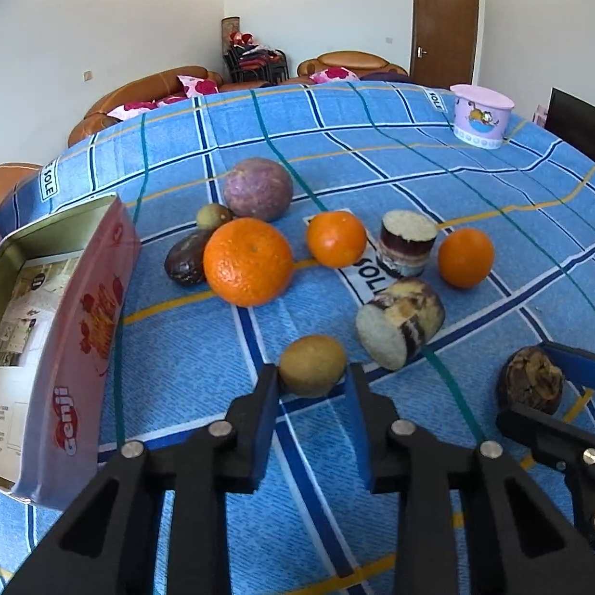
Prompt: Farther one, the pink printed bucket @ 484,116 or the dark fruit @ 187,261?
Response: The pink printed bucket is the farther one.

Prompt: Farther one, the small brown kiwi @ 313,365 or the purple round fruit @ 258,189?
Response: The purple round fruit is the farther one.

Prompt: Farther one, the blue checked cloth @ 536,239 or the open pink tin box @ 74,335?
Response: The blue checked cloth is the farther one.

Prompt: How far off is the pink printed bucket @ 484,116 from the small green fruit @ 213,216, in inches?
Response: Close to 15.9 inches.

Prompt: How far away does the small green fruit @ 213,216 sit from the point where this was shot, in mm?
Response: The small green fruit @ 213,216 sits about 185 millimetres away.

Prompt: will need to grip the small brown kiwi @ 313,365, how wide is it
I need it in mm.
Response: That'd be about 27 millimetres.

